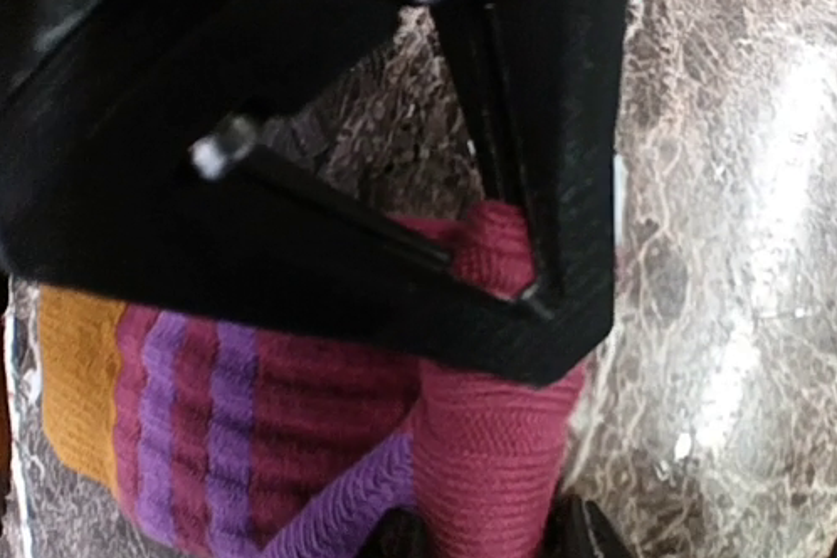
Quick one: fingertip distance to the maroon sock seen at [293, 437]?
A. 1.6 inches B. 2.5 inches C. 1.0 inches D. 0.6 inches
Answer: A
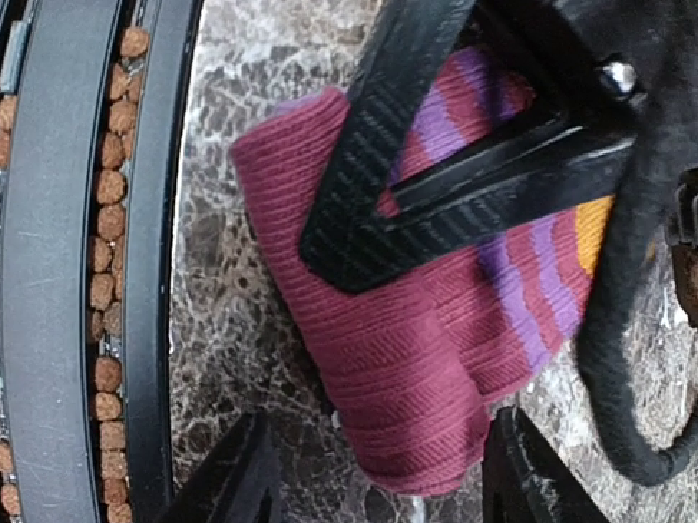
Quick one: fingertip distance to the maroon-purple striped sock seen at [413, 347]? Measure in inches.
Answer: 0.8 inches
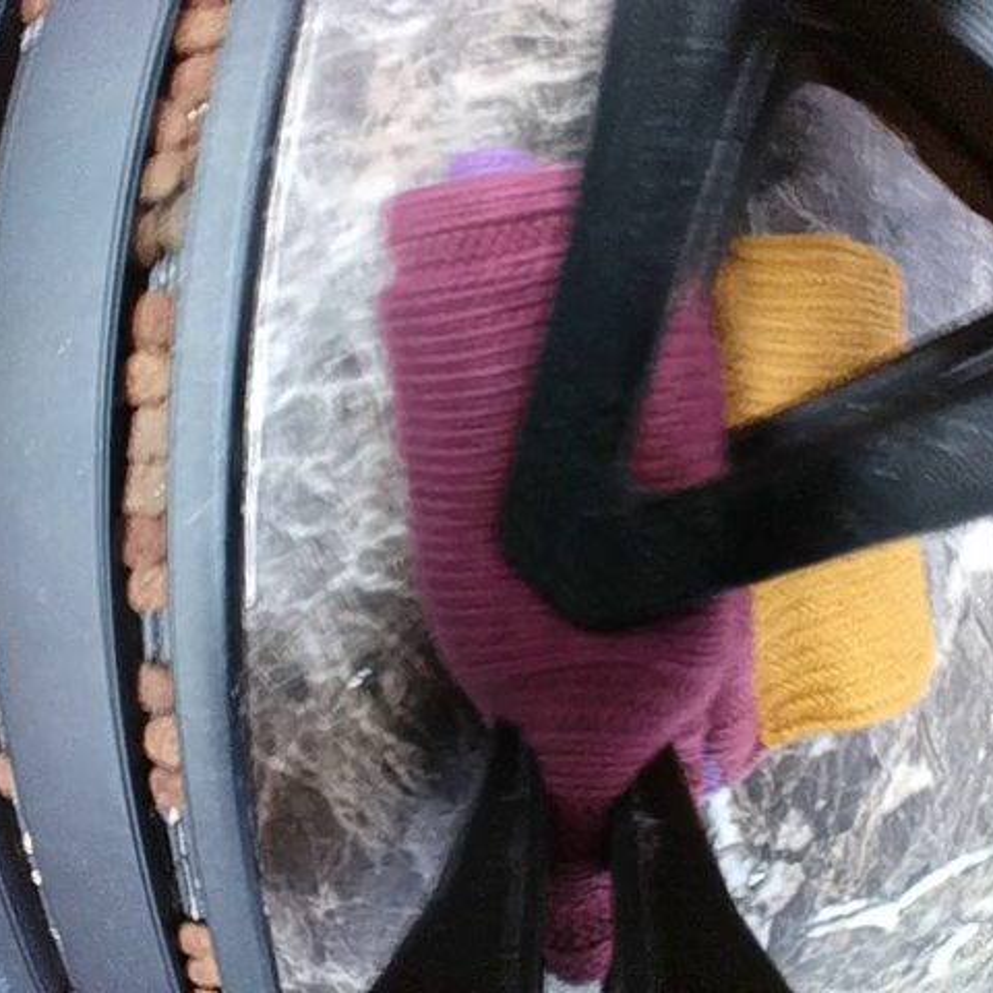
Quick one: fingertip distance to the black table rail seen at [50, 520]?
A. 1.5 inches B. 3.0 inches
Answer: B
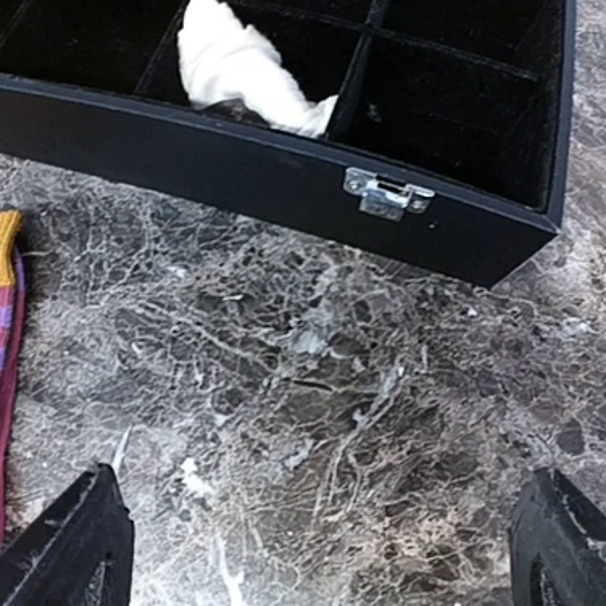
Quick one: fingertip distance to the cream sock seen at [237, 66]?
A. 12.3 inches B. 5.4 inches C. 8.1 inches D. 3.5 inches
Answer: C
